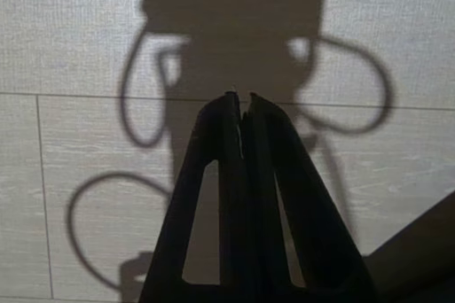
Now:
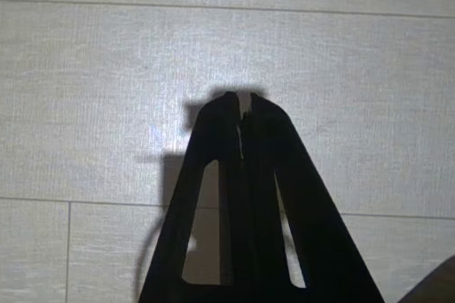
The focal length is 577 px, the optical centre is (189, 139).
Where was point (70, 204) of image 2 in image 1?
[37, 97]
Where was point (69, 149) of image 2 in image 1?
[28, 29]
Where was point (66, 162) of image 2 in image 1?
[27, 46]
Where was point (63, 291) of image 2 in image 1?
[40, 196]
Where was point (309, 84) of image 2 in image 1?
out of view
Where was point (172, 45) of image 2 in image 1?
out of view
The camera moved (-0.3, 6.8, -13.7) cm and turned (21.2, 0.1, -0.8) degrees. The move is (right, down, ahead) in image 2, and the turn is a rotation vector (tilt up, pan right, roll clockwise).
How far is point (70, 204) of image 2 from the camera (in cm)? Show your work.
In image 1: (37, 97)
Lens distortion: small
Corrected for the turn = (37, 97) rotated by (-21.2, -0.1, 0.8) degrees = (29, 314)
Parallax in y = 314 - 204 = 110 px
Pixels from centre = 314 - 139 = 175 px
Depth = (focal length · move down - pixels from centre · move ahead) / parallax = (577 · 6.8 - 175 · (-13.7)) / 110 = (3923.6 - (-2397.5)) / 110 = 6321.1 / 110 = 57.5 cm
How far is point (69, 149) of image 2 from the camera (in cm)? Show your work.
In image 1: (28, 29)
Lens distortion: small
Corrected for the turn = (28, 29) rotated by (-21.2, -0.1, 0.8) degrees = (27, 243)
Parallax in y = 243 - 149 = 94 px
Pixels from centre = 243 - 139 = 104 px
Depth = (focal length · move down - pixels from centre · move ahead) / parallax = (577 · 6.8 - 104 · (-13.7)) / 94 = (3923.6 - (-1424.8)) / 94 = 5348.4 / 94 = 56.9 cm
